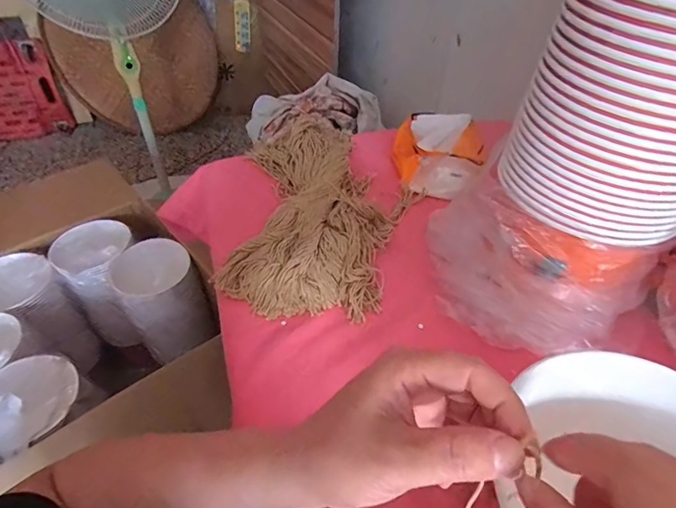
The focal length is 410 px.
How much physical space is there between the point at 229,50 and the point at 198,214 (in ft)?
5.739

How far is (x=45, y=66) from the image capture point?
200.7 cm

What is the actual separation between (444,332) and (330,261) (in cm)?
14.1

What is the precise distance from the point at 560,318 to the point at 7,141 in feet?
8.232

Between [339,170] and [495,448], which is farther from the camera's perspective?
[339,170]

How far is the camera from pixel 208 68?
226.2 centimetres

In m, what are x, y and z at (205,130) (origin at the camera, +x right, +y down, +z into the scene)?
(-0.705, -0.654, 2.204)

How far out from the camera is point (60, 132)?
86.94 inches

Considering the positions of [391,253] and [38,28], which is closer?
[391,253]

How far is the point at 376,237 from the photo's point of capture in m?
0.496

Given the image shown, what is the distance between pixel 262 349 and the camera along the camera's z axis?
16.39 inches

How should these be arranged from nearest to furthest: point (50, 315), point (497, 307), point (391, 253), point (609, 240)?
point (609, 240)
point (497, 307)
point (391, 253)
point (50, 315)

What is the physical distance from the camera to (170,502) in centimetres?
23.6

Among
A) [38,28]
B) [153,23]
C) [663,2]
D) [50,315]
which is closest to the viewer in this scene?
[663,2]

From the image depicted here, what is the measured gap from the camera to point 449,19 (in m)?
0.972

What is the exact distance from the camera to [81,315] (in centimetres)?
94.3

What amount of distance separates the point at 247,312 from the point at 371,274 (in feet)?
0.458

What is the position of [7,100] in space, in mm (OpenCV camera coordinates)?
(-1610, -745, 2017)

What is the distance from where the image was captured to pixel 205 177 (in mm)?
634

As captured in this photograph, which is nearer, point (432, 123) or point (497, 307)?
point (497, 307)

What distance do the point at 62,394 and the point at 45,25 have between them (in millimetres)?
2065

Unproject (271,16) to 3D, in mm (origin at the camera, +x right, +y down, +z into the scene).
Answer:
(-327, -1172, 2050)

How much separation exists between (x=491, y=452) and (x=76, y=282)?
0.969 meters
